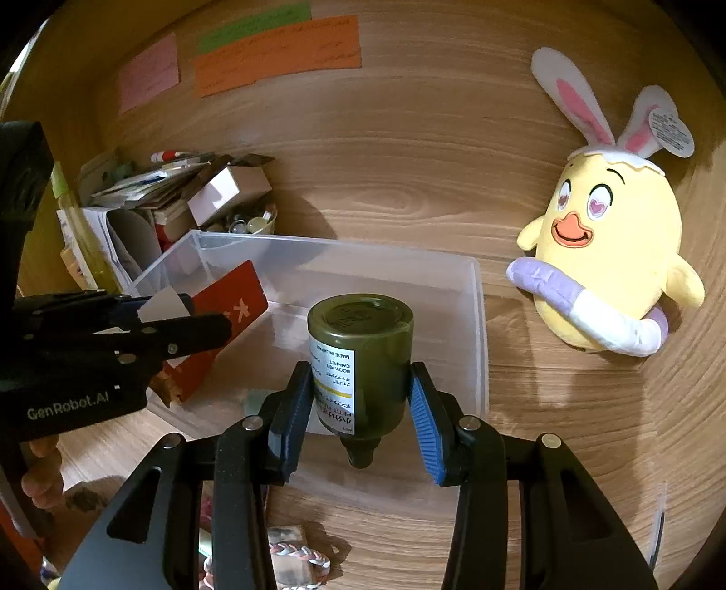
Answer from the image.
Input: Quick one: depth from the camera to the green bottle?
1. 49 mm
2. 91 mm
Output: 2
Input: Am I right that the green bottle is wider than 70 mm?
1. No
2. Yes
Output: 1
